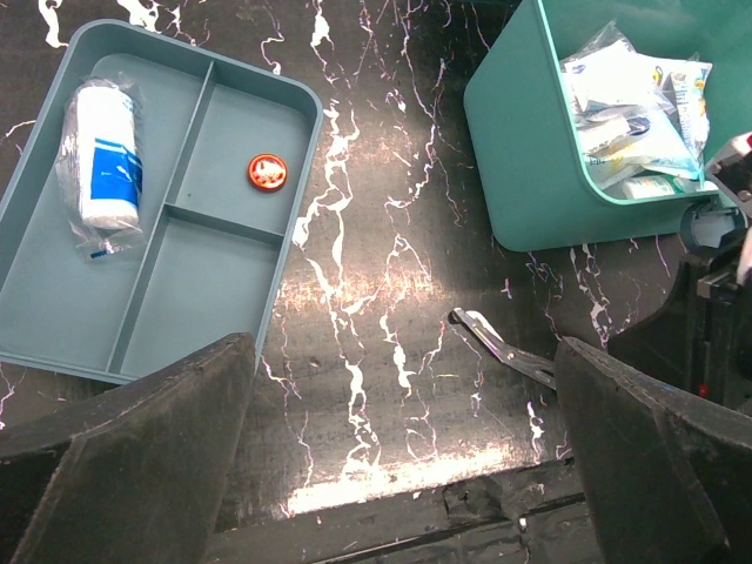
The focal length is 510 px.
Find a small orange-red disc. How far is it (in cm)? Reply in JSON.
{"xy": [267, 172], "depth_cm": 34.6}
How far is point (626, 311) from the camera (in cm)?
42.1
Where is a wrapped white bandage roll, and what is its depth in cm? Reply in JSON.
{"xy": [103, 153], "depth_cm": 29.3}
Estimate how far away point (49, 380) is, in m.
0.29
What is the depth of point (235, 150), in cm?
34.8
